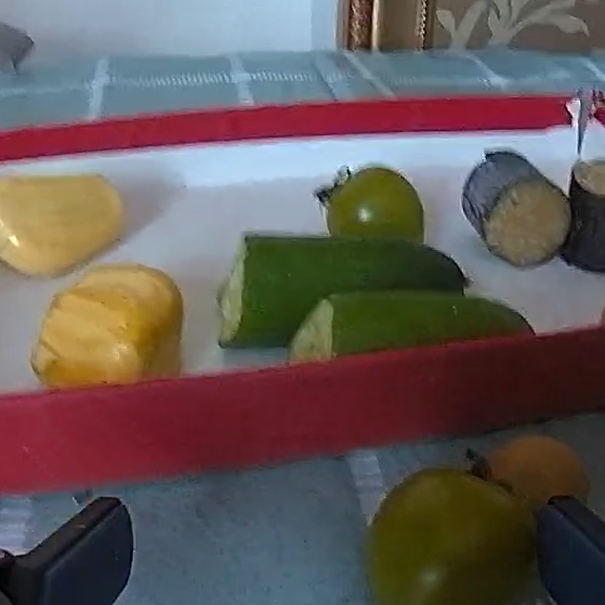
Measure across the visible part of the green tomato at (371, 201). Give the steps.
Physical span ≈ 3.8 cm
Opposite edges: (318, 198), (423, 205)
Span in pixels = sqrt((423 - 318)^2 + (205 - 198)^2) = 105 px
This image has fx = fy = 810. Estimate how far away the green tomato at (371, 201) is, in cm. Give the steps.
Distance from the camera = focal length * physical span / span in pixels = 810 * 3.8 / 105 = 29.3 cm
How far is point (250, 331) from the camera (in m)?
0.229
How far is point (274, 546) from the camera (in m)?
0.184
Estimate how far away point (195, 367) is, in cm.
23.5
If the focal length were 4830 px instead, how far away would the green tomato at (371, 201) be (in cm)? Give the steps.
Distance from the camera = focal length * physical span / span in pixels = 4830 * 3.8 / 105 = 174.8 cm
